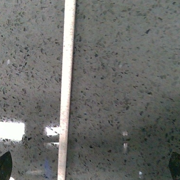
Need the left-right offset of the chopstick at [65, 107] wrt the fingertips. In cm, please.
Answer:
left: 1.2 centimeters
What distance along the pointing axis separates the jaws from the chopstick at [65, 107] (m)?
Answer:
about 0.040 meters
